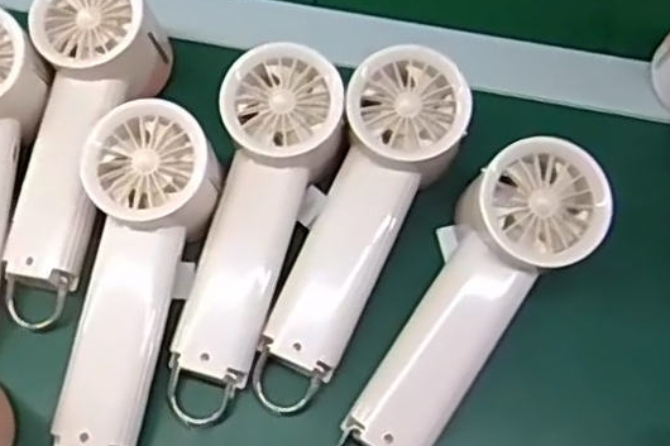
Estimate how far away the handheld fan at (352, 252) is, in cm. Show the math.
Opposite edges: (436, 51), (261, 404)
Actual size ≈ 20.3 cm
Apparent size = √((436 - 261)² + (404 - 51)²) = 394 px
Focal length ≈ 780 px
Depth = focal length · actual size / apparent size = 780 · 20.3 / 394 = 40.2 cm
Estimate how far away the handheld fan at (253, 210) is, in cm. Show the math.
Opposite edges: (292, 42), (219, 421)
Actual size ≈ 20.0 cm
Apparent size = √((292 - 219)² + (421 - 42)²) = 386 px
Depth = focal length · actual size / apparent size = 780 · 20.0 / 386 = 40.4 cm
